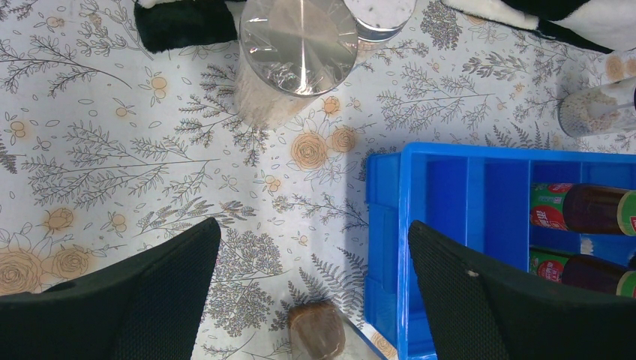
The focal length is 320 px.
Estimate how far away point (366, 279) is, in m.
0.357
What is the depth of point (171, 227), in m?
0.302
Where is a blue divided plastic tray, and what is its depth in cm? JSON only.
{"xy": [456, 187], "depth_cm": 33.8}
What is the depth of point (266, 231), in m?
0.329
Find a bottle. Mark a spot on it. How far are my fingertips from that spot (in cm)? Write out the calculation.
Where the fingertips would meet: pixel (314, 224), depth ≈ 14.9 cm
Bottle: pixel (581, 208), depth ≈ 31.5 cm
Ahead = object depth − fingertip depth = 31.5 − 14.9 = 16.6 cm
Right of the fingertips ≈ 26.1 cm
Down from the fingertips ≈ 0.6 cm
Straight-line distance = √(ahead² + right² + down²) = √(16.6² + 26.1² + 0.6²) = 30.9 cm
